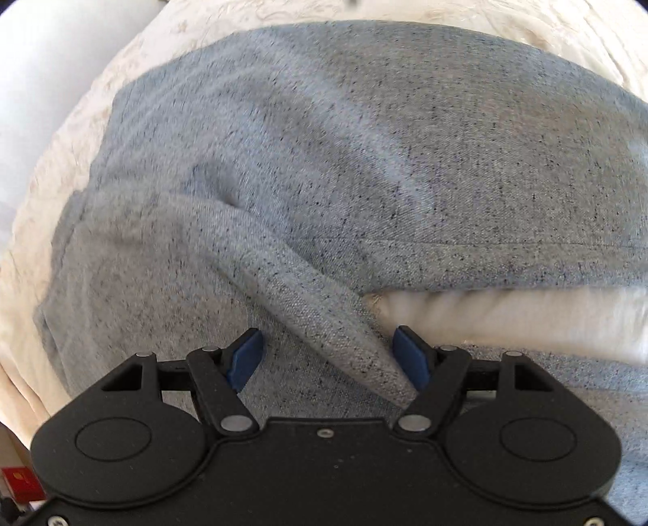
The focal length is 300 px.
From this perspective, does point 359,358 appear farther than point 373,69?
No

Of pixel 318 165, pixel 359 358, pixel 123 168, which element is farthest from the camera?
pixel 123 168

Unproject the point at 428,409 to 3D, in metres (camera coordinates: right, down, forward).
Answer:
(0.024, 0.036, 0.063)

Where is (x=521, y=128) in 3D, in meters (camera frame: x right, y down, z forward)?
(0.112, -0.080, 0.133)

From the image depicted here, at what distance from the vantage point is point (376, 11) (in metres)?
0.184

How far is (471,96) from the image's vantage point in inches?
5.69

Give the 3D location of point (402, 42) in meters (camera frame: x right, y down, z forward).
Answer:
(0.053, -0.161, 0.165)

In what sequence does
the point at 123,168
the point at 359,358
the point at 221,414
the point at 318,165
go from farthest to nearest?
1. the point at 123,168
2. the point at 318,165
3. the point at 359,358
4. the point at 221,414

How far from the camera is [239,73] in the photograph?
185 millimetres

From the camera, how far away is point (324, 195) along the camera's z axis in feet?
0.500

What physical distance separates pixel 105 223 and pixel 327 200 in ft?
0.582

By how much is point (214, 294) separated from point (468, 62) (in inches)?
8.59

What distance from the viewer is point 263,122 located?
0.556 feet

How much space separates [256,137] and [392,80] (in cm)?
9.4

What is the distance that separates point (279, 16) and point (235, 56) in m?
0.088

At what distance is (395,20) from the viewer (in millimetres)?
174

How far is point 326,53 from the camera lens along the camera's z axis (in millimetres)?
177

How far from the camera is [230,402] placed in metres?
0.066

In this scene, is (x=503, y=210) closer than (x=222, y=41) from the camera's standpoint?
Yes

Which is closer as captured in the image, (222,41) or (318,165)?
(318,165)

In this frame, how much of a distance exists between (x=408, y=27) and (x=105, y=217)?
28.0cm

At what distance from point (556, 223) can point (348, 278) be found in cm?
11.2

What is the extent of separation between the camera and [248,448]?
0.167ft
